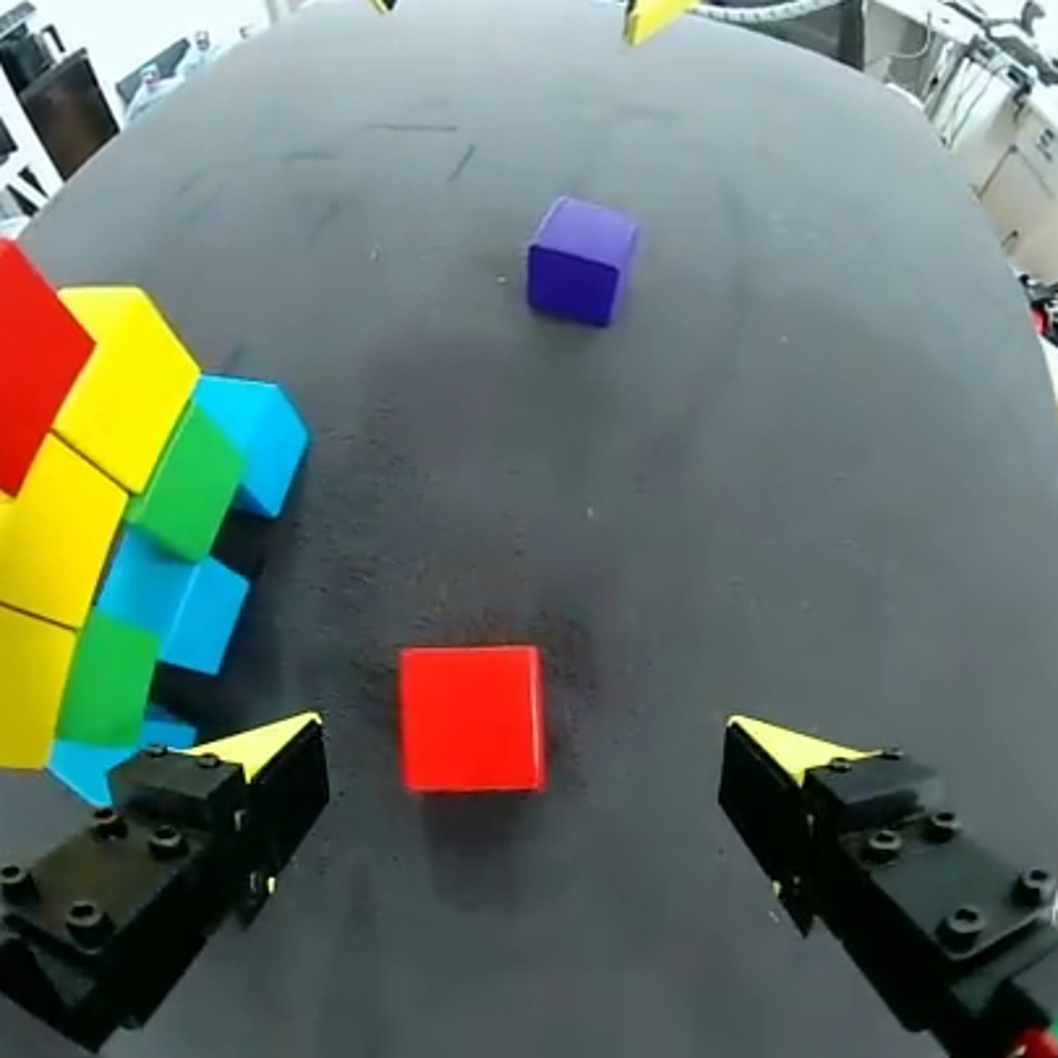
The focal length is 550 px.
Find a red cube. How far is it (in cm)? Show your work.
Location: (471, 696)
Edges: (403, 718), (542, 718)
Size in the image = 542 − 403 = 139 px
True size ≈ 2.9 cm
Distance from the camera = focal length × true size ÷ size in the image = 550 × 2.9 ÷ 139 = 11.5 cm
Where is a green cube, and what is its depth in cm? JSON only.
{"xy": [178, 510], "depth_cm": 10.5}
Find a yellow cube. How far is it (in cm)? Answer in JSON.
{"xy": [134, 387], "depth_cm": 8.2}
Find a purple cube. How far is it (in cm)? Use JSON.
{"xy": [581, 257], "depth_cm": 15.9}
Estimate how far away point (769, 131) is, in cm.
25.5
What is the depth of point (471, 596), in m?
0.149
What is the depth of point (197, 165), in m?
0.238
